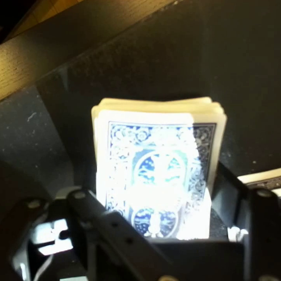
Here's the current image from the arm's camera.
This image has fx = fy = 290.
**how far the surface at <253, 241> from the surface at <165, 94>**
8.5 cm

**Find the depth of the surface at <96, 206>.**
11.1 cm

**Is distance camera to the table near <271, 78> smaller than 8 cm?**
No

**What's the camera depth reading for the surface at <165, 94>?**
15.4 cm

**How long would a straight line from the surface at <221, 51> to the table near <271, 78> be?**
3.1 cm

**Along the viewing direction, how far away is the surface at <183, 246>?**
9.6 cm

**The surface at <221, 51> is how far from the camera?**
15.1 cm

